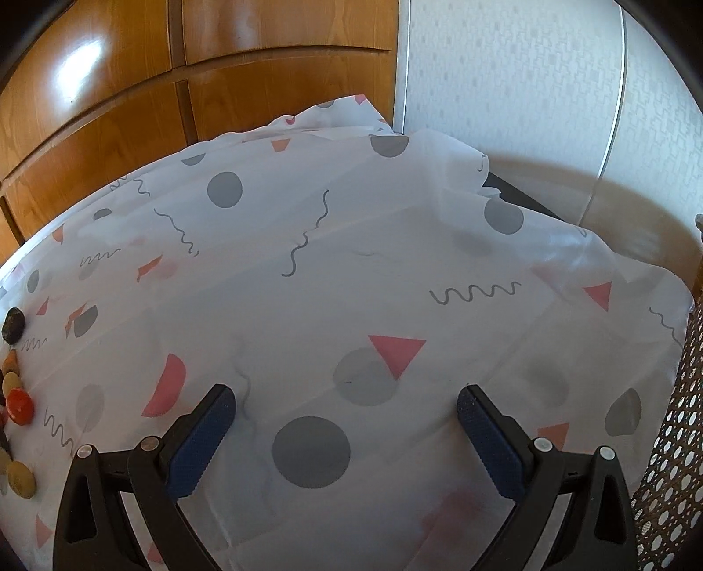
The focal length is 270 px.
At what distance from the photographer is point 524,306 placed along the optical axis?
0.477ft

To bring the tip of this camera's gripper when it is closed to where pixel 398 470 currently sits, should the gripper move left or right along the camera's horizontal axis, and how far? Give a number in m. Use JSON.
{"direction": "right", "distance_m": 0.020}

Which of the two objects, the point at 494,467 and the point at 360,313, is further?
the point at 360,313

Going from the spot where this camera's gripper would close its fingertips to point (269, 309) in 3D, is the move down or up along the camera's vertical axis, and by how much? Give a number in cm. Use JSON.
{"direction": "up", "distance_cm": 3.5}

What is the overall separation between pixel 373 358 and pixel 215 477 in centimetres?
9.1

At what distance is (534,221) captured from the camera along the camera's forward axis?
158 millimetres

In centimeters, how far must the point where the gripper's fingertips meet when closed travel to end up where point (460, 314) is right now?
7.3

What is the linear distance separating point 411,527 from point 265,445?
0.067m

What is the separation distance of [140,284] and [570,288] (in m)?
0.326

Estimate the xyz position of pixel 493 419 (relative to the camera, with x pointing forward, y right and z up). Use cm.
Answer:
(7.8, 5.1, -3.9)

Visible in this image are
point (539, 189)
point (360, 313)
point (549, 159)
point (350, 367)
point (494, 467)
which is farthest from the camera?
point (539, 189)

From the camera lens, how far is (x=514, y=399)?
0.352ft

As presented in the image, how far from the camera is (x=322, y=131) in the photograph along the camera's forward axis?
11.50 inches

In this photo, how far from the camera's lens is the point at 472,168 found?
0.197 metres

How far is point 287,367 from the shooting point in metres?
0.123

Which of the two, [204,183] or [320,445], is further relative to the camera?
[204,183]

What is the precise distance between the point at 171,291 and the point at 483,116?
1.529 ft

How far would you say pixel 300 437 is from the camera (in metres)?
0.101

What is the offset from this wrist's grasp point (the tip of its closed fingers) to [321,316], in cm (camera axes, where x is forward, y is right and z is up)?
(1.3, -1.4, 3.2)

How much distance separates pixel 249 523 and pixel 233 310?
111mm

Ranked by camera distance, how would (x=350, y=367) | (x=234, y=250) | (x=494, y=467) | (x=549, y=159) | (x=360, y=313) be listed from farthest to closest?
(x=549, y=159) > (x=234, y=250) > (x=360, y=313) > (x=350, y=367) > (x=494, y=467)

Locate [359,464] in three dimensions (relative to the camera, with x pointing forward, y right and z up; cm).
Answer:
(9.3, 0.5, -6.2)

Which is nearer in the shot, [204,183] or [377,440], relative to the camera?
[377,440]

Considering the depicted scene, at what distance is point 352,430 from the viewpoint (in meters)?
0.103

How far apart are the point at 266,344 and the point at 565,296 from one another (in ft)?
0.662

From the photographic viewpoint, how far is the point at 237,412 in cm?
10.8

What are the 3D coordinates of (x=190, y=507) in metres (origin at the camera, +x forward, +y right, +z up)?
(0.074, -0.064, -0.083)
